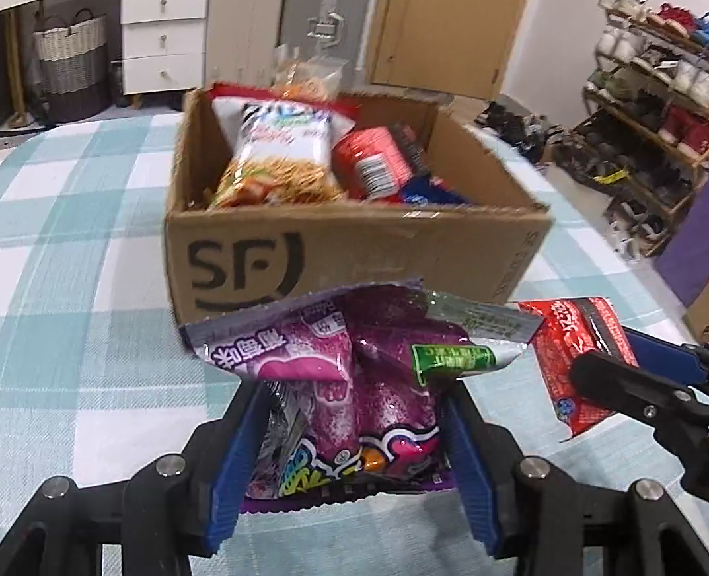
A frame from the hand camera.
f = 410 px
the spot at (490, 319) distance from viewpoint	0.108 meters
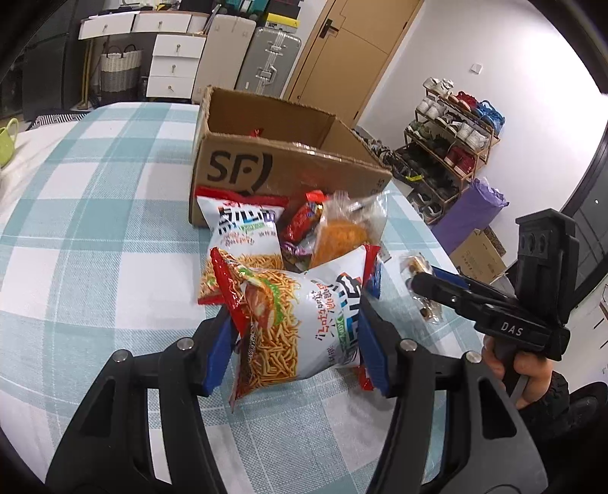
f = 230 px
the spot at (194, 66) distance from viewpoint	1.596 meters
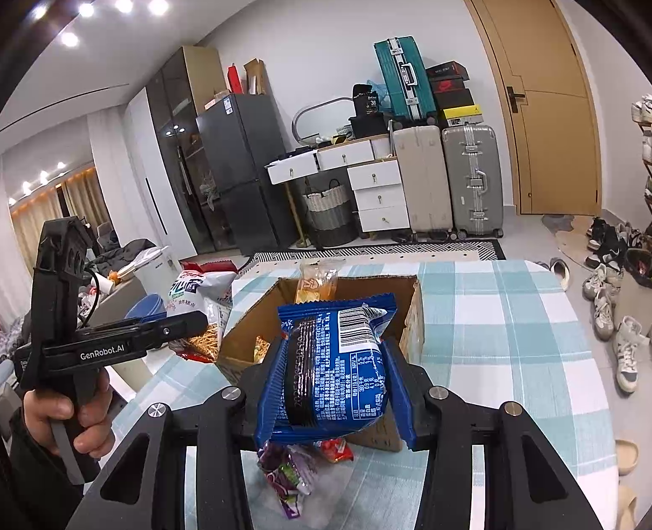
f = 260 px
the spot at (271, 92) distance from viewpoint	2.088 meters
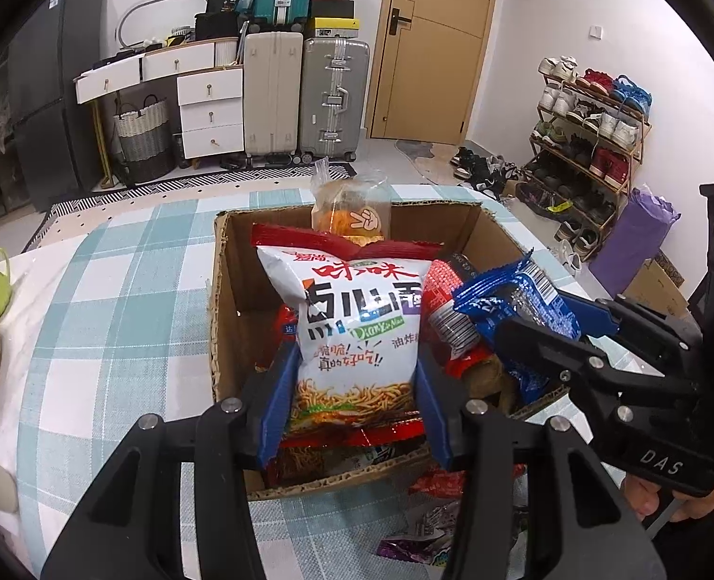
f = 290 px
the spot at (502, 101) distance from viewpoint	2.408 meters
